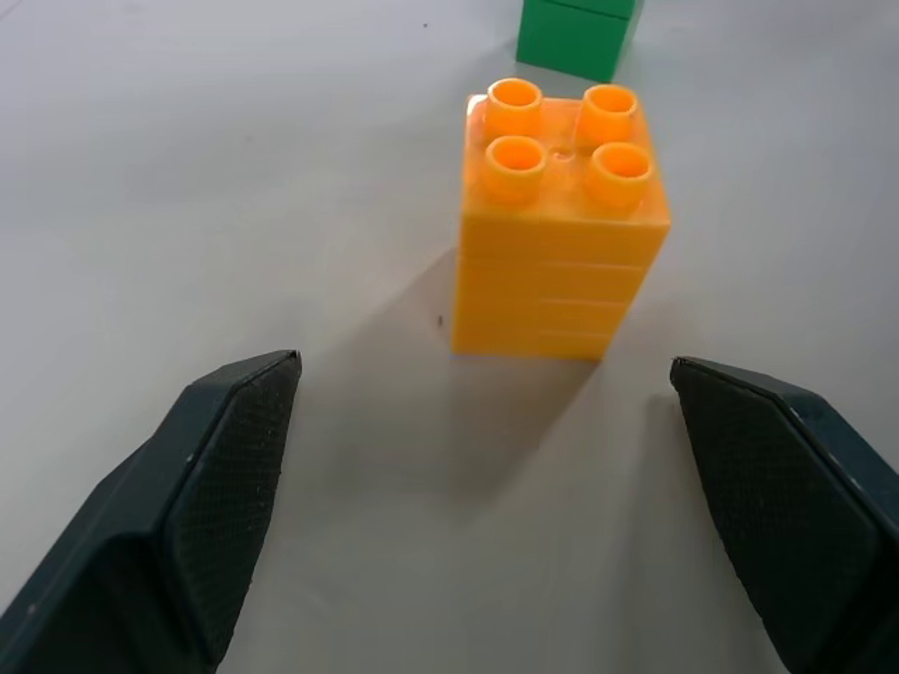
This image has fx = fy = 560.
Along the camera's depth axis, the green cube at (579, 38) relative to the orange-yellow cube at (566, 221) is farther.
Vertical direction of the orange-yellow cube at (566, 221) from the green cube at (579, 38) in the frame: down
